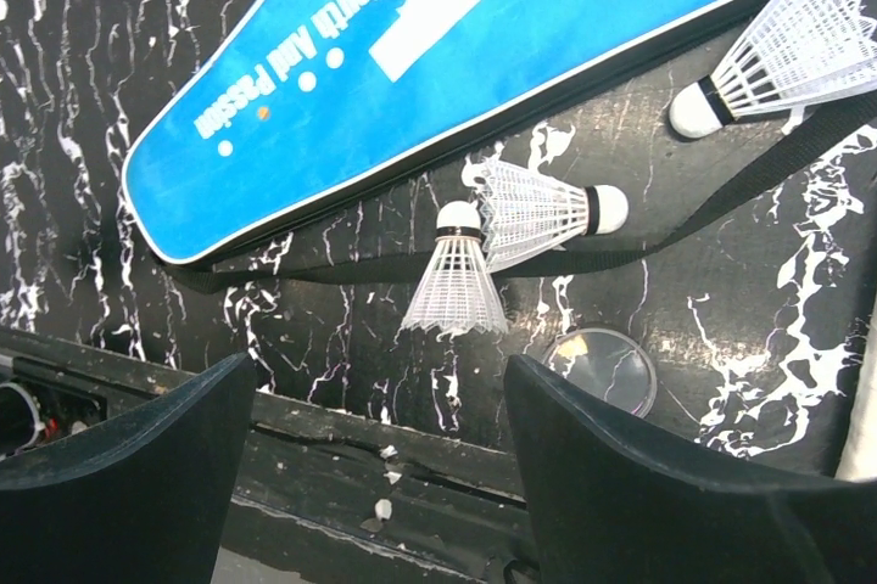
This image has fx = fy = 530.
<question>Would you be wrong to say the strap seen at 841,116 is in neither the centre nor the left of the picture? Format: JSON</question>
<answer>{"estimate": "no"}</answer>
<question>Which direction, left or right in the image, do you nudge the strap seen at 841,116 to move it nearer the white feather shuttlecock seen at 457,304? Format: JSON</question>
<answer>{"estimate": "left"}</answer>
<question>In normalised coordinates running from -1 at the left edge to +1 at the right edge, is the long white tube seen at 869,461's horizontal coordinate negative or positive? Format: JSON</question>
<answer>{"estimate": "positive"}</answer>
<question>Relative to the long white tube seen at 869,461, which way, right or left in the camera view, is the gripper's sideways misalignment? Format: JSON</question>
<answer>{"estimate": "left"}</answer>
